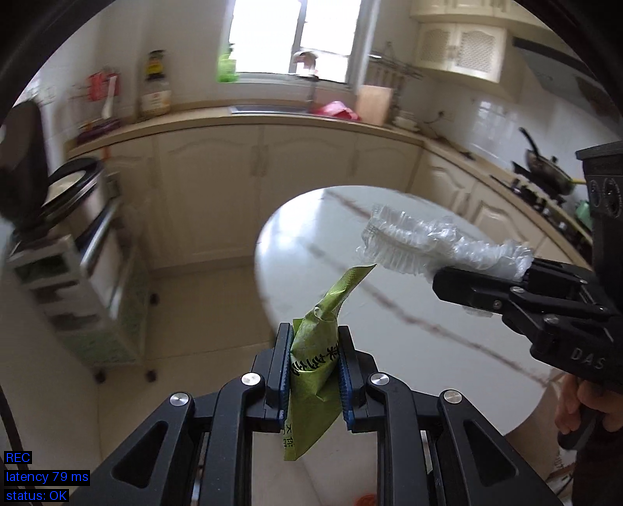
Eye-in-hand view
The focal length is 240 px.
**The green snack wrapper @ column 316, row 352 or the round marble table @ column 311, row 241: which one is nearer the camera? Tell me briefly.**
The green snack wrapper, by the look of it.

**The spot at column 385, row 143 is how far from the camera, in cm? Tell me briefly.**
Looks like 102.6 cm.

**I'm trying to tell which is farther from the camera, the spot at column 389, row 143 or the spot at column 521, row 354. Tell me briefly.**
Farther: the spot at column 389, row 143

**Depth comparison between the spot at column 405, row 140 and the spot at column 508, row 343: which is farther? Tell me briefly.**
the spot at column 405, row 140

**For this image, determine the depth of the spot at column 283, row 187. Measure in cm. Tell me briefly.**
100.9 cm.

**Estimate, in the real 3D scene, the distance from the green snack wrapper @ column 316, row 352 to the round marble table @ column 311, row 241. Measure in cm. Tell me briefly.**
29.5 cm or so.

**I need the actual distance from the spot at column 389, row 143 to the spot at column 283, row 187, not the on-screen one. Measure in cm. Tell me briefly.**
Looks like 54.3 cm.

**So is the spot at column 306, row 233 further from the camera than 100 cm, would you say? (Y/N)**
N

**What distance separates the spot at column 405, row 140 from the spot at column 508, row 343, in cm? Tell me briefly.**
About 109.1 cm, straight-line.

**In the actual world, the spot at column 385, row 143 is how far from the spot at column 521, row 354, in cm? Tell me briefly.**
Looks like 105.4 cm.

